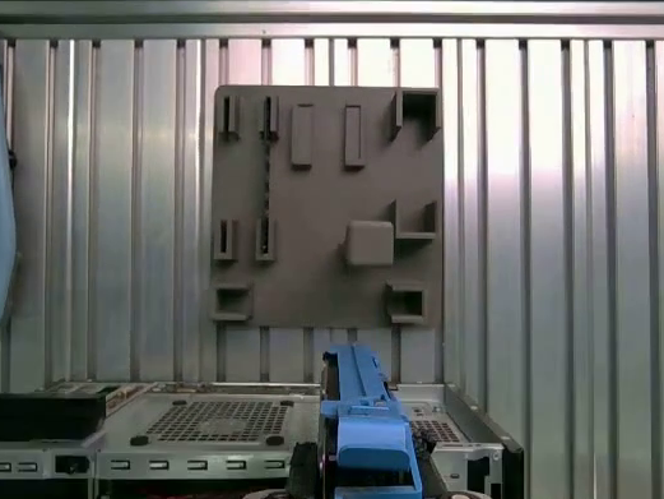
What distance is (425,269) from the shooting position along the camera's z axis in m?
0.455

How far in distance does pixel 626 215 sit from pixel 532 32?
0.189m

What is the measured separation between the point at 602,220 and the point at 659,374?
0.151 meters

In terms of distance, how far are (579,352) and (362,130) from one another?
0.922 feet

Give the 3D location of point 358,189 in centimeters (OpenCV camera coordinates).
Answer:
(2.4, -5.3, 45.1)

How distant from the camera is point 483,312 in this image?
46.0cm

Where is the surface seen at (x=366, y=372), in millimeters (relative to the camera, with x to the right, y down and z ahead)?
(14, 49, 201)

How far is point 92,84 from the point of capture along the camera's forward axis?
0.462 metres

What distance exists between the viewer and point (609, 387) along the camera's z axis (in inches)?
18.04

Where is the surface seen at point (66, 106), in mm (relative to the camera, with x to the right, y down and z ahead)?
(-244, -131, 460)

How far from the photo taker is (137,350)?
1.483 ft

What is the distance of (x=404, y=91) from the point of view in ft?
1.378

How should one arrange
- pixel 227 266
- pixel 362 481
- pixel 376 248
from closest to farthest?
pixel 362 481, pixel 376 248, pixel 227 266

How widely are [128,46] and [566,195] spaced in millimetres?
426

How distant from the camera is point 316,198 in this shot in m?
0.451

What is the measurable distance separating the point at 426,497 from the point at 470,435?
0.744ft

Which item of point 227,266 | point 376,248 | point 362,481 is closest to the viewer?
point 362,481

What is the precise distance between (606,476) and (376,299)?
266mm

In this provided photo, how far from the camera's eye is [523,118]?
46.6 centimetres

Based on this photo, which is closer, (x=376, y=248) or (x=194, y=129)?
(x=376, y=248)

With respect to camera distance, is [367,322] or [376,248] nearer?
[376,248]

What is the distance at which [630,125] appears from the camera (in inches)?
18.36
